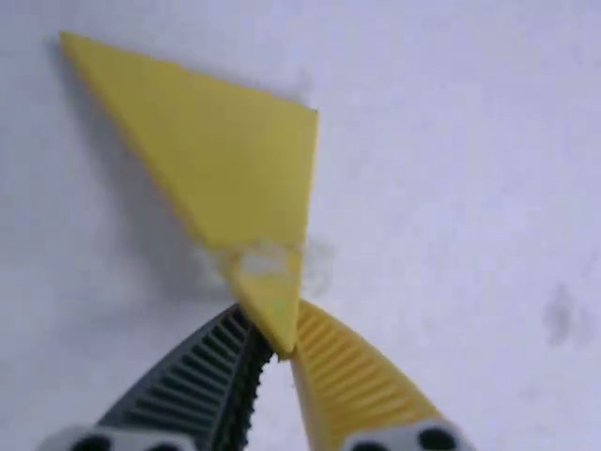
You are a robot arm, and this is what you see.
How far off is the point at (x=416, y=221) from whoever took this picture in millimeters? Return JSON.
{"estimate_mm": 137}
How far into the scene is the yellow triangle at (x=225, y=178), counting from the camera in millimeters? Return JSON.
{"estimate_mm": 112}
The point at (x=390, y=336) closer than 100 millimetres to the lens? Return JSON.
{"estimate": false}
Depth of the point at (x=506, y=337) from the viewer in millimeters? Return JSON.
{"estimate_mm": 147}
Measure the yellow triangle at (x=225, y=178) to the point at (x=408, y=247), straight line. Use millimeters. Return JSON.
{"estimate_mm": 63}
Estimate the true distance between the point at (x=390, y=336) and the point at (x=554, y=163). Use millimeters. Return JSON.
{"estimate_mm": 83}
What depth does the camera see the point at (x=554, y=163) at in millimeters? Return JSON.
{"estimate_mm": 148}
